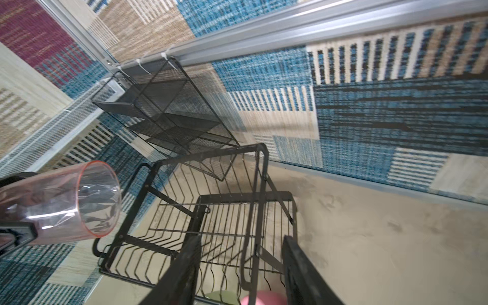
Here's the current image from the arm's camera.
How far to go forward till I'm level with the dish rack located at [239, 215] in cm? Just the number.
30.4

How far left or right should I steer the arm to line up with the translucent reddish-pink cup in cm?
left 16.4

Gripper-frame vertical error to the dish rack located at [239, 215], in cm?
down 29.3

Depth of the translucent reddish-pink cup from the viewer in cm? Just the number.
16.4

